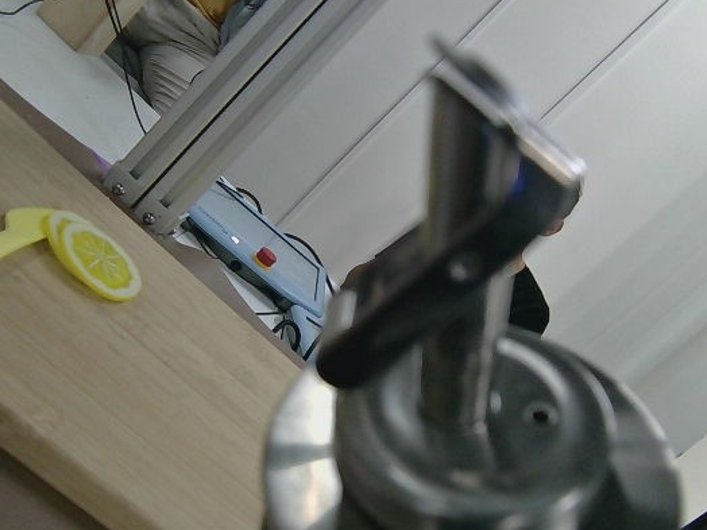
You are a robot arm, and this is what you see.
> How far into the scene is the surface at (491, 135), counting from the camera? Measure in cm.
About 12 centimeters.
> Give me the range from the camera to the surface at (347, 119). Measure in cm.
Close to 237 centimeters.
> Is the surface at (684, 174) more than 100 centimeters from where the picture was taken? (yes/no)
yes
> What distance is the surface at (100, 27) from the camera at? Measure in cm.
110 centimeters or so.
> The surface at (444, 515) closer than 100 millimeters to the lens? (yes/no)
no
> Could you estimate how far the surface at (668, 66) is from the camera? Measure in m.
About 2.26 meters.
